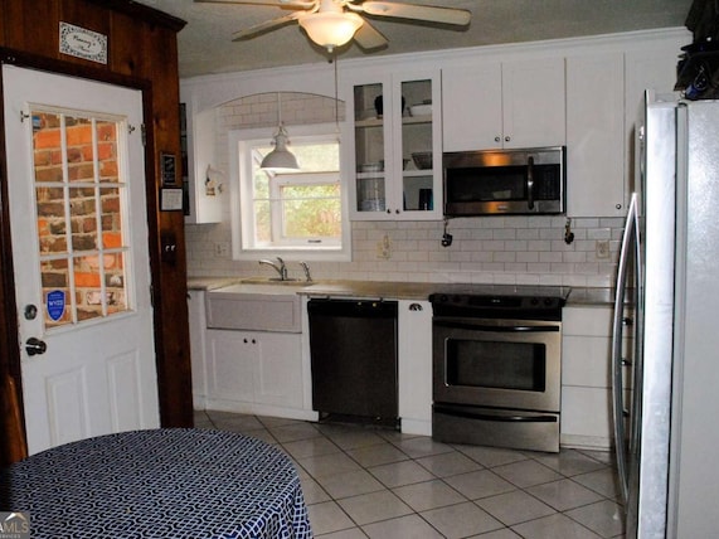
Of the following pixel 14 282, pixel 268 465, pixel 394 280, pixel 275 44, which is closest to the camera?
pixel 268 465

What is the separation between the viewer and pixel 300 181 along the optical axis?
4.96 m

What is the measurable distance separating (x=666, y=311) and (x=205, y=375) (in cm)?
344

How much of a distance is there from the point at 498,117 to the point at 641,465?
2.57 metres

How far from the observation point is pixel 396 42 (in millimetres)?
3776

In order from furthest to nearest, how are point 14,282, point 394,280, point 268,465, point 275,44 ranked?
point 394,280
point 275,44
point 14,282
point 268,465

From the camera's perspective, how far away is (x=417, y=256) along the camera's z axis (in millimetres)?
4532

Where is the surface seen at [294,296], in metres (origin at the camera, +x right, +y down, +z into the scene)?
(-0.44, 0.18, 4.20)

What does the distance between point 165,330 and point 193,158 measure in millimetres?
1814

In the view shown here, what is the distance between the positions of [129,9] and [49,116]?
2.33ft

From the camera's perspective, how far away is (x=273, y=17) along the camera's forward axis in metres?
3.26

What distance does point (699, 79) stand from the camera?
9.32 ft

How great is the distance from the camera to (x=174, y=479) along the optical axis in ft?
5.34

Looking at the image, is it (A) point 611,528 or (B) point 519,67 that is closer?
(A) point 611,528

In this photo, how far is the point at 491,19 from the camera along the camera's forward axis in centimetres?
336

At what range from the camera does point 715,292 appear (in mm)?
1735

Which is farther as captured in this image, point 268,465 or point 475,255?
point 475,255

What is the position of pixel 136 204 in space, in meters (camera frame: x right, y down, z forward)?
(-1.10, -0.32, 3.10)

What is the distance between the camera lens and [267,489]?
1571 millimetres

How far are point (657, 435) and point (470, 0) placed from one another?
219cm

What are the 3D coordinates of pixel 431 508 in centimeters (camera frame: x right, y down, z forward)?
(34, 114, 303)

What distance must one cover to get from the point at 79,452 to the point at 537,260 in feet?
10.5

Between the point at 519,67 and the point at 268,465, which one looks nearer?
the point at 268,465
